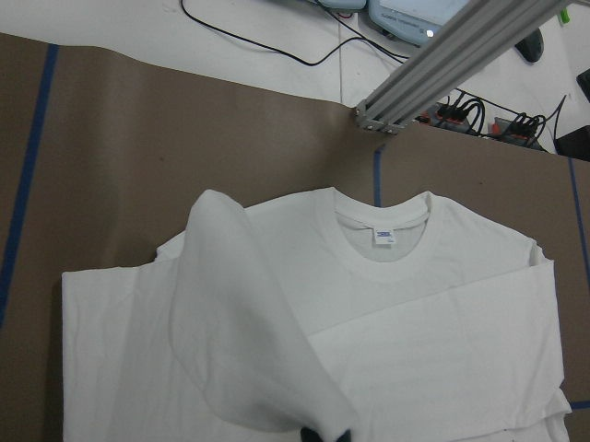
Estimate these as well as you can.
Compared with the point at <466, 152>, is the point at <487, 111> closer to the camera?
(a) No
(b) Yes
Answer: a
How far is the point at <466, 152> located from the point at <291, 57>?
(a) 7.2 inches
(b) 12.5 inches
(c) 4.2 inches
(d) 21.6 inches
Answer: b
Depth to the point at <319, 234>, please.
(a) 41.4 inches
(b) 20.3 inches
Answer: b
